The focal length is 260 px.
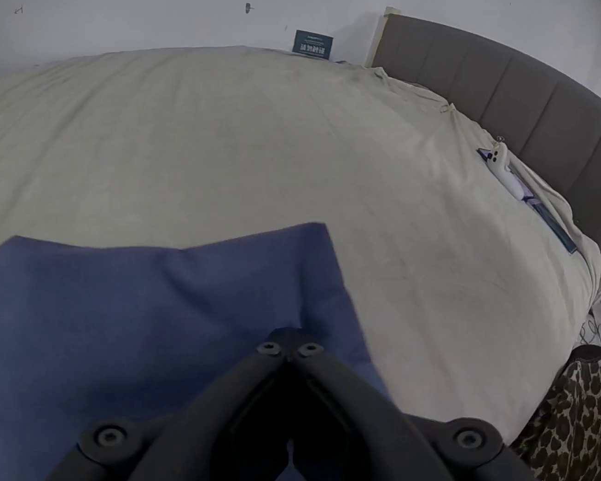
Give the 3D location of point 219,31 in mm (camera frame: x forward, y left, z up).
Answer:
(752, 310, 796)

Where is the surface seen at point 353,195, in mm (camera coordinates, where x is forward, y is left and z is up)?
(258, -54, 45)

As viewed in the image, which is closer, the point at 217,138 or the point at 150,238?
the point at 150,238

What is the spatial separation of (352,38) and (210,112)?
1.04 m

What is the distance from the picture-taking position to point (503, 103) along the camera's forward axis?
0.49 m

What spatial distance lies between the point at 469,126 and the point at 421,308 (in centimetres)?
62.9

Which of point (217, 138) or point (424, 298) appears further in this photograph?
point (217, 138)

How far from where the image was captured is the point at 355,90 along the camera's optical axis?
21.81 inches

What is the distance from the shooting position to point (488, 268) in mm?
238

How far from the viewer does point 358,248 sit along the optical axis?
213mm

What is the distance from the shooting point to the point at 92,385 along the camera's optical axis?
0.09 metres

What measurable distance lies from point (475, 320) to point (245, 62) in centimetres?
73.3

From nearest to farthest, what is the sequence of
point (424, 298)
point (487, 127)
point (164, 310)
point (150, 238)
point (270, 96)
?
point (164, 310) → point (150, 238) → point (424, 298) → point (270, 96) → point (487, 127)

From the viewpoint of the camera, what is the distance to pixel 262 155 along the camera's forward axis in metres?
0.27

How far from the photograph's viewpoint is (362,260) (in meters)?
0.20

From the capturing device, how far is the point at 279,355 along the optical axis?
9.1 cm

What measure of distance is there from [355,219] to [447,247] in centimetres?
10.5

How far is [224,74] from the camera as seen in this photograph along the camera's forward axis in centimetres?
45.2

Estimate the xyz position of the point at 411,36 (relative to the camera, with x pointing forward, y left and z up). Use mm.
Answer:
(727, -433, 762)

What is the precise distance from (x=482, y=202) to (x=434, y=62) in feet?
2.17

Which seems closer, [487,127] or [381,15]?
[487,127]

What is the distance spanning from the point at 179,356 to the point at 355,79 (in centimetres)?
78.5

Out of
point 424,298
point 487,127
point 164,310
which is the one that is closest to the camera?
point 164,310
